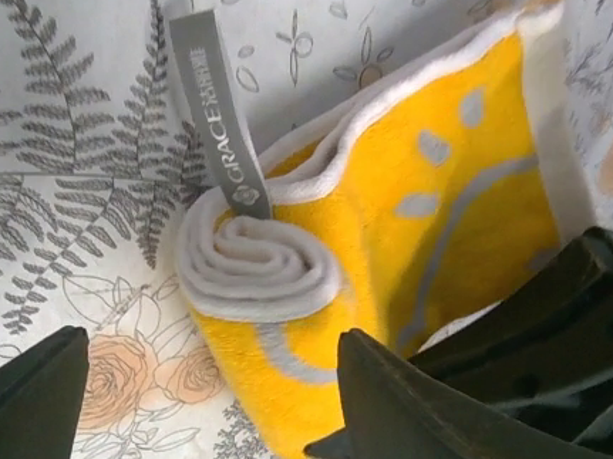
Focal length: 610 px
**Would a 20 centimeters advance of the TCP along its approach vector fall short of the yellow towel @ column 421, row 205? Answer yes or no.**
No.

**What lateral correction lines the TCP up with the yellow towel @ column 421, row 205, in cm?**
7.4 centimeters to the right.

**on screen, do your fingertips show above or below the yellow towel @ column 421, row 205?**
Below.

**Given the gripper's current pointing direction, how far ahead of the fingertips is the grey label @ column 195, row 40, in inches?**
2.5 inches.

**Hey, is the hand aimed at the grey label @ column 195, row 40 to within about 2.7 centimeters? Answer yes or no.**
No.

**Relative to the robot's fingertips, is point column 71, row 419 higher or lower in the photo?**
Lower.

